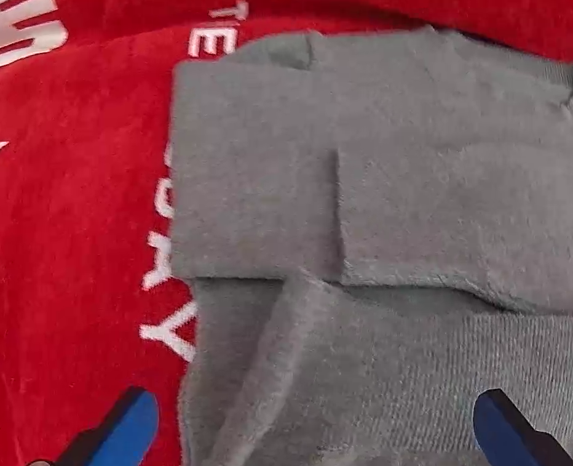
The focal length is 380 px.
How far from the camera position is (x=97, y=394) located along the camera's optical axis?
0.191 meters

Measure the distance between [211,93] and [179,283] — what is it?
121 mm

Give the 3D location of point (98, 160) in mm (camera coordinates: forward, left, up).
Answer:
(248, 136, 56)

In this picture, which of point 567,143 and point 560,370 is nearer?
point 560,370

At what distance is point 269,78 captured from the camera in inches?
9.18

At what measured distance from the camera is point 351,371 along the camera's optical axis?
16.0 cm

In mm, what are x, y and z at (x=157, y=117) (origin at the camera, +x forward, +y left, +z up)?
(254, 93, 85)

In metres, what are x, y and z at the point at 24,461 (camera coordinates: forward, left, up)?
(0.183, 0.192, -0.152)

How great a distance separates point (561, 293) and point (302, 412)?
153mm

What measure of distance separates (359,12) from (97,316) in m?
0.294

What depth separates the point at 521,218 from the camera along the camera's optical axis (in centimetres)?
18.4

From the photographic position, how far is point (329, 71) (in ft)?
0.778

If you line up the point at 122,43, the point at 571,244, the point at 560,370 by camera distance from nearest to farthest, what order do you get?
the point at 560,370
the point at 571,244
the point at 122,43

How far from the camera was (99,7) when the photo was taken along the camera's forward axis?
0.285 meters

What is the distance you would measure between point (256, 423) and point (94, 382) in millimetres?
111

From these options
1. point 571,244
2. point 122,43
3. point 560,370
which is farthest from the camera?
point 122,43

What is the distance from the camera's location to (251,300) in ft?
0.608

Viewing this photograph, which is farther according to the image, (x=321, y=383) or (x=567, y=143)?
(x=567, y=143)

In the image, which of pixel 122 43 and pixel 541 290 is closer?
pixel 541 290

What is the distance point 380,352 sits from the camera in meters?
0.162

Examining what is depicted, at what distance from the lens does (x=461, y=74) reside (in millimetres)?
245

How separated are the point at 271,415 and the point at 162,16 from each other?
1.087 feet

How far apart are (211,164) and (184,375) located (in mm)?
115
